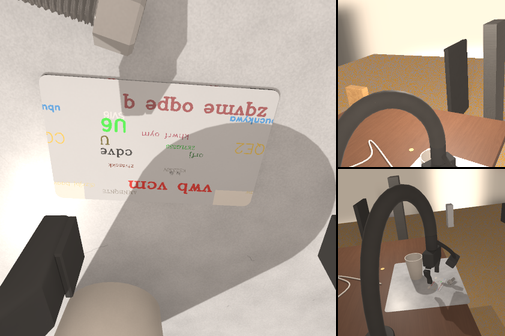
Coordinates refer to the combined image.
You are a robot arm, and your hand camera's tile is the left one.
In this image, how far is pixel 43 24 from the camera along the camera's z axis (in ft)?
0.328

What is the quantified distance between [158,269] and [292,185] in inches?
3.17

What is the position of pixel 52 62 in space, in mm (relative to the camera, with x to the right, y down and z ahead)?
(-39, -36, 107)

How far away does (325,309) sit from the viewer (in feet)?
0.616

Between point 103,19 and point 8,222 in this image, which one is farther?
point 8,222

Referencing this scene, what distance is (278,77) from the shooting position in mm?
111

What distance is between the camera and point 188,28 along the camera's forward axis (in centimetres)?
10.2

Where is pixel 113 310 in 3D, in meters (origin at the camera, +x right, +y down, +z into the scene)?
(-0.027, 0.070, 0.154)

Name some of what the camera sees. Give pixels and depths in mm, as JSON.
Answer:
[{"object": "card", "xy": [155, 139], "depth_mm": 122}]

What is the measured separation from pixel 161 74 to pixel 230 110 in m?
0.029

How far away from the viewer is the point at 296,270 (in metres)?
0.168

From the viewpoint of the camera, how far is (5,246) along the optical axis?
6.05 inches

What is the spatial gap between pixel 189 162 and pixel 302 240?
75 millimetres

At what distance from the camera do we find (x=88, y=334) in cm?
14.3

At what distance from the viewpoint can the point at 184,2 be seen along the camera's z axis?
97 millimetres

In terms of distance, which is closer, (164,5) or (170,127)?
(164,5)

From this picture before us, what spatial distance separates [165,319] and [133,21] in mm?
169

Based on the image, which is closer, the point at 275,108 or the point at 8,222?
the point at 275,108
